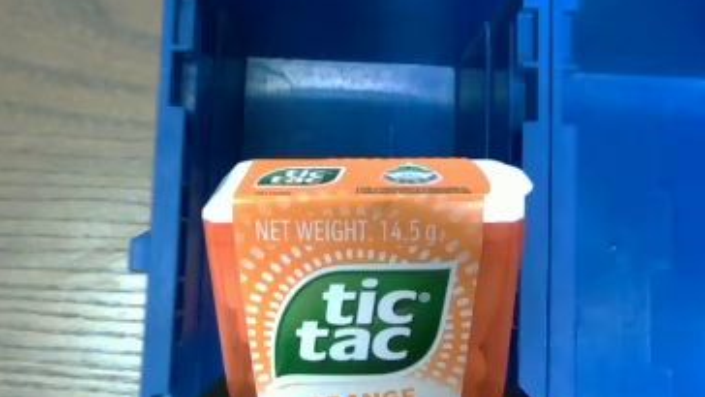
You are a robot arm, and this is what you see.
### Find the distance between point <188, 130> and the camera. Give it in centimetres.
16.0 cm.

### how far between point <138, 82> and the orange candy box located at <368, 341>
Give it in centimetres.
19.8 cm.

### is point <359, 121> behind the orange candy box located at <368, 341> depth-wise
Yes.

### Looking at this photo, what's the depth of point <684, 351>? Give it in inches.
9.2 in.

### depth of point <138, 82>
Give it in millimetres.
242 mm.

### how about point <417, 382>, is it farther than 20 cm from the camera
No.

